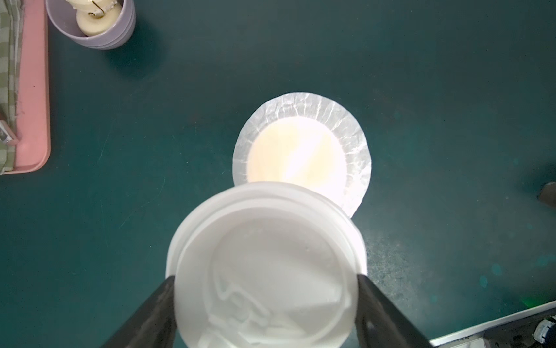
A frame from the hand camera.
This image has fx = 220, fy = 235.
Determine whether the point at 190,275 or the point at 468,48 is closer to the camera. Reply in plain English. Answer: Looking at the point at 190,275 and the point at 468,48, the camera sits closer to the point at 190,275.
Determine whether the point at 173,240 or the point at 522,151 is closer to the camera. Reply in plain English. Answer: Looking at the point at 173,240 and the point at 522,151, the camera sits closer to the point at 173,240.
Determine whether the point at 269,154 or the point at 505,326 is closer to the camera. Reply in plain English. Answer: Looking at the point at 269,154 and the point at 505,326, the camera sits closer to the point at 269,154.
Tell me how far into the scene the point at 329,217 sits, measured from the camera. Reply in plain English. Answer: From where the picture was taken, the point at 329,217 is about 9.0 cm away.
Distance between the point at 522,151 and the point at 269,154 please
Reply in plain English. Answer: The straight-line distance between the point at 522,151 and the point at 269,154 is 45.6 cm.
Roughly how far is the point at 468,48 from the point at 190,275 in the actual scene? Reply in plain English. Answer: The real-world distance between the point at 468,48 and the point at 190,275 is approximately 52.9 cm.
